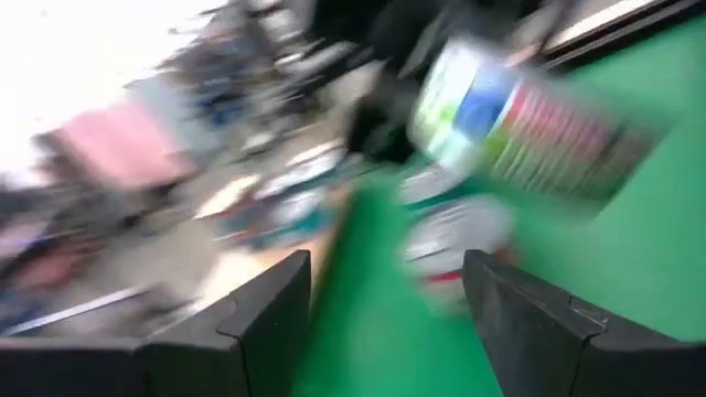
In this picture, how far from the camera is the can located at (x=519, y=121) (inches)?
4.1 in
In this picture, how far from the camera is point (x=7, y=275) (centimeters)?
242.3 cm
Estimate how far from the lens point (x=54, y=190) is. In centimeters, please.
406.1 cm
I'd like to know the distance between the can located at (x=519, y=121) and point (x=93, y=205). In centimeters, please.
523.0 cm
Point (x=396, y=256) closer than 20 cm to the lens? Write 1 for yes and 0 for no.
0
